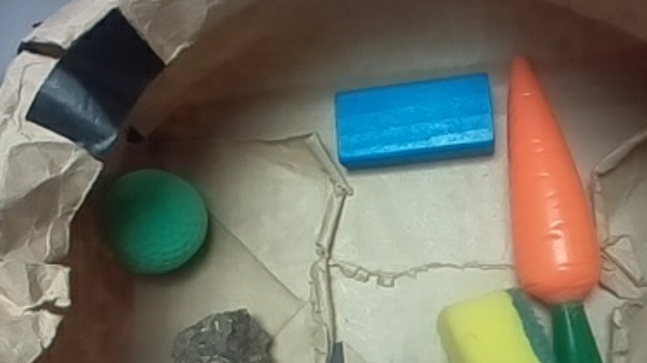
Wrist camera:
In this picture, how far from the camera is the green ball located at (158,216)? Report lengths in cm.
That's 23.1 centimeters.
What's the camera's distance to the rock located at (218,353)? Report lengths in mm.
The depth is 224 millimeters.
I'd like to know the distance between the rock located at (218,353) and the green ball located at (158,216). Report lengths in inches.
2.4 inches
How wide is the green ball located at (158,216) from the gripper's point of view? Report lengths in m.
0.041 meters or so.
